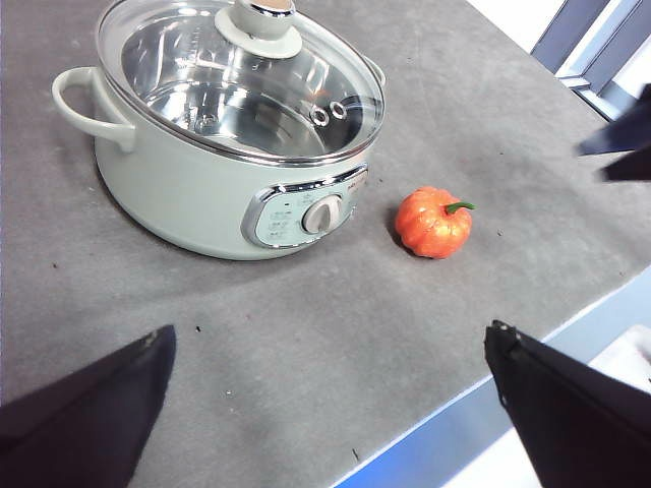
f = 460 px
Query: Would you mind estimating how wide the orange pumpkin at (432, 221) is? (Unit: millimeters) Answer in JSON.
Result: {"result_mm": 80}
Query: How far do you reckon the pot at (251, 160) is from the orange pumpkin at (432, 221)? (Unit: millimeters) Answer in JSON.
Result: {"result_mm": 230}
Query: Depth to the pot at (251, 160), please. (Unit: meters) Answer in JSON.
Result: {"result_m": 0.322}
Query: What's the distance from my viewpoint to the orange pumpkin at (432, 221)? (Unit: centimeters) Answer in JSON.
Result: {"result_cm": 48.2}
